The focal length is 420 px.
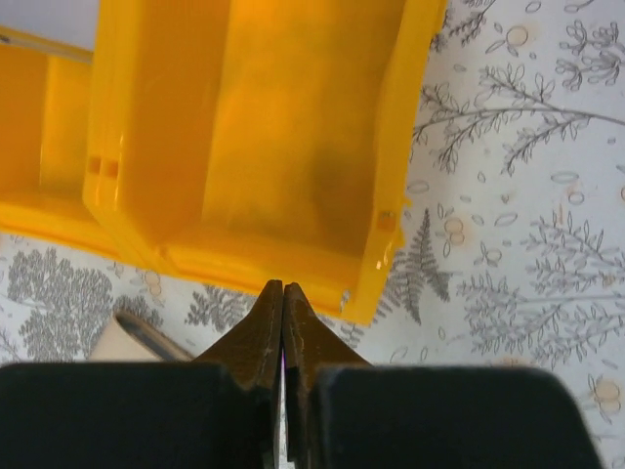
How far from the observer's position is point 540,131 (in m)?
0.205

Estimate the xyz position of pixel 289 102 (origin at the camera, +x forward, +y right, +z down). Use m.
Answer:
(0.226, -0.013, -0.071)

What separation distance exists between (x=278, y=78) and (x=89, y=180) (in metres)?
0.111

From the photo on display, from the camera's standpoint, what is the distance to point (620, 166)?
20.1 centimetres

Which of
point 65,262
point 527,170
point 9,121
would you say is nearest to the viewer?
point 527,170

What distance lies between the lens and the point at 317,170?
0.228 metres

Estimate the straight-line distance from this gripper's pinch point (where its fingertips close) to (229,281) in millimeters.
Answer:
72

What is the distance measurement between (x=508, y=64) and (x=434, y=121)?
1.61 inches

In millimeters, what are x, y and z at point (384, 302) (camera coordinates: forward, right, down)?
(231, 38, 37)

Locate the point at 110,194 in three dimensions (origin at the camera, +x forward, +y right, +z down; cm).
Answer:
(17.0, -8.4, -1.6)

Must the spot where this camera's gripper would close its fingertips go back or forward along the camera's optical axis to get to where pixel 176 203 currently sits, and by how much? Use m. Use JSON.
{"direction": "forward", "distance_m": 0.064}

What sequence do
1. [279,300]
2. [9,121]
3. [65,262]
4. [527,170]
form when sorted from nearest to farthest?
[279,300] → [527,170] → [9,121] → [65,262]

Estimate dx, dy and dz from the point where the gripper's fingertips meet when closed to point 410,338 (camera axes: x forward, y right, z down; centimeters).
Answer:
(8.2, 6.3, 3.6)

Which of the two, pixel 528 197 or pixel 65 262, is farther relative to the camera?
pixel 65 262

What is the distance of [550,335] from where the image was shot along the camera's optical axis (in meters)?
0.216

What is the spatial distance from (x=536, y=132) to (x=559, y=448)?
207mm

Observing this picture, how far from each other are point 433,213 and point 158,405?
20.5 cm

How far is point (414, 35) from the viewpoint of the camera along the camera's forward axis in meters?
0.142

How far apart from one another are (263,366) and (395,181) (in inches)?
3.69

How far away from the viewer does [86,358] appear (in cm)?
28.0

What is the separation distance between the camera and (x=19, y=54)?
233mm

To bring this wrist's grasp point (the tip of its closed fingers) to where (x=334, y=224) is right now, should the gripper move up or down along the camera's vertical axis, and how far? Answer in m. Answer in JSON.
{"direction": "up", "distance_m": 0.025}

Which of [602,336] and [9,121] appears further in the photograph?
[9,121]

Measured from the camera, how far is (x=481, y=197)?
21.5 cm

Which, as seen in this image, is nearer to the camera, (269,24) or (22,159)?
(269,24)

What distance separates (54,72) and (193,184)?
124 mm

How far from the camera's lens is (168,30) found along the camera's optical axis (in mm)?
183
